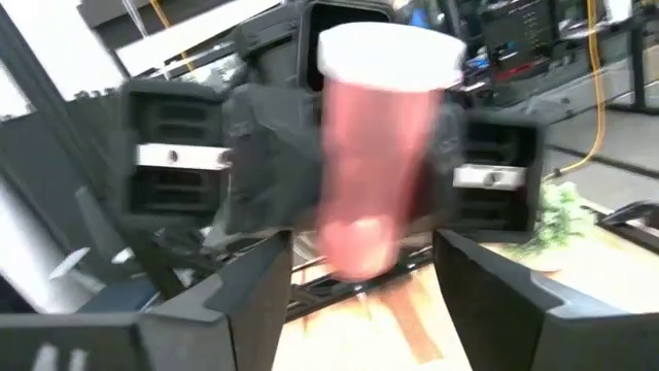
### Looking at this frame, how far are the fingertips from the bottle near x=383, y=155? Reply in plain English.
The bottle near x=383, y=155 sits 33 mm from the gripper's fingertips.

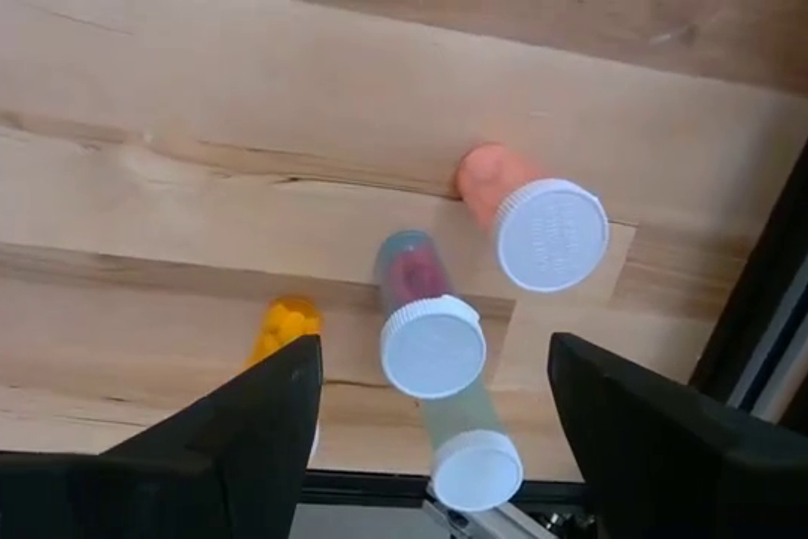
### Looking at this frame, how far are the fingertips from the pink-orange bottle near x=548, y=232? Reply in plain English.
The pink-orange bottle near x=548, y=232 sits 36 mm from the gripper's fingertips.

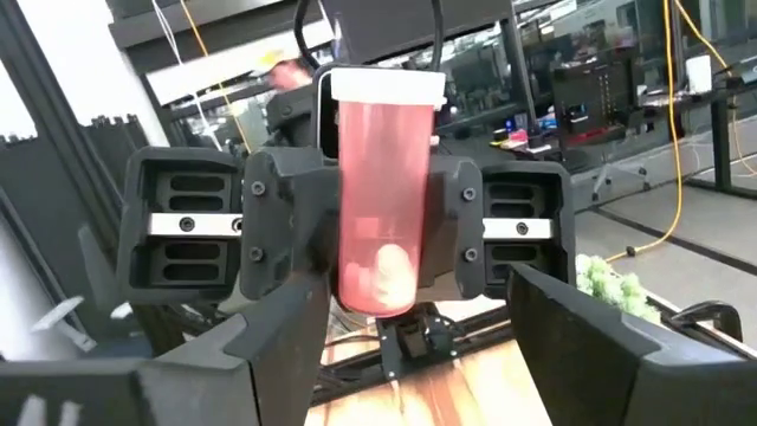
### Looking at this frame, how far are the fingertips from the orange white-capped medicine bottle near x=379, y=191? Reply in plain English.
The orange white-capped medicine bottle near x=379, y=191 sits 29 mm from the gripper's fingertips.

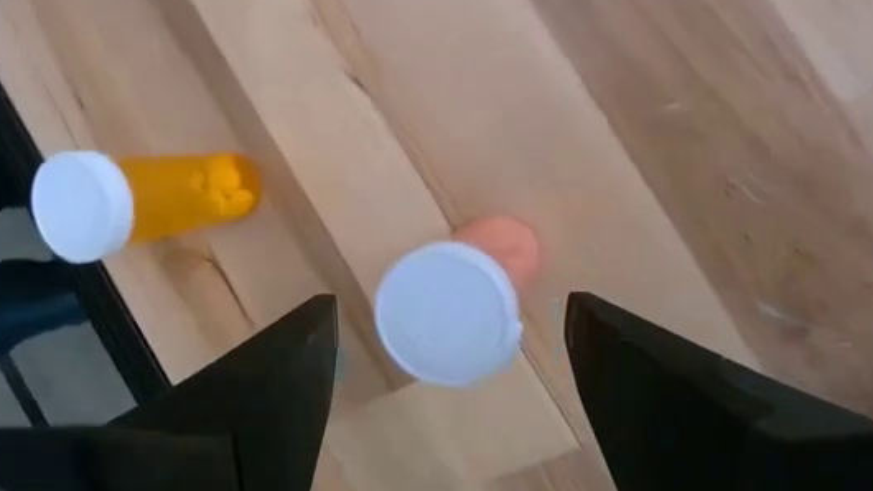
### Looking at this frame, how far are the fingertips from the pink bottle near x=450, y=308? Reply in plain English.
The pink bottle near x=450, y=308 sits 14 mm from the gripper's fingertips.

